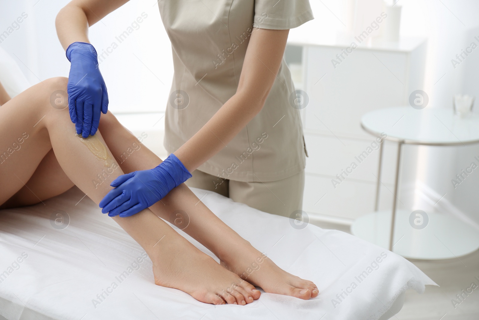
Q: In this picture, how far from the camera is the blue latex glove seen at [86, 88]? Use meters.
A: 1.663 m
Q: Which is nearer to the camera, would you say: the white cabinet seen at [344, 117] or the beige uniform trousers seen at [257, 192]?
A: the beige uniform trousers
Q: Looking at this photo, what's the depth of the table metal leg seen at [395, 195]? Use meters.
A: 2.524 m
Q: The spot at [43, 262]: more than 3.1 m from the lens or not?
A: no
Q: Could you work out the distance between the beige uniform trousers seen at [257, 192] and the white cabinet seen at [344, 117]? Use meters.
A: 1.127 m
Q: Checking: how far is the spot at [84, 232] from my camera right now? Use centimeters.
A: 175.1 cm
